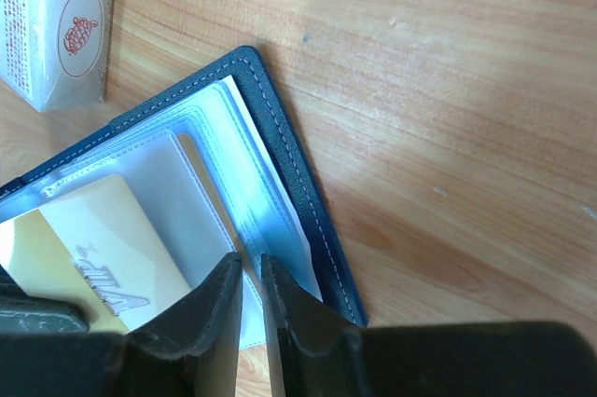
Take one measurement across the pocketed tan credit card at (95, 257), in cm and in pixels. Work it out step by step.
Real size ≈ 4.9 cm
Opposite edges: (34, 295), (151, 224)
Apparent size = √((151 − 34)² + (295 − 224)²) = 137 px
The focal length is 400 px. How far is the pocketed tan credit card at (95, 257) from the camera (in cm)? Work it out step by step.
Distance = focal length × real size ÷ apparent size = 400 × 4.9 ÷ 137 = 14.3 cm
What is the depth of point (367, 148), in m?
0.116
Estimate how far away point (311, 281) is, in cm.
13.9
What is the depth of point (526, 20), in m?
0.084
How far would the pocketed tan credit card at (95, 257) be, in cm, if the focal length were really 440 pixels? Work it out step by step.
Distance = focal length × real size ÷ apparent size = 440 × 4.9 ÷ 137 = 15.7 cm
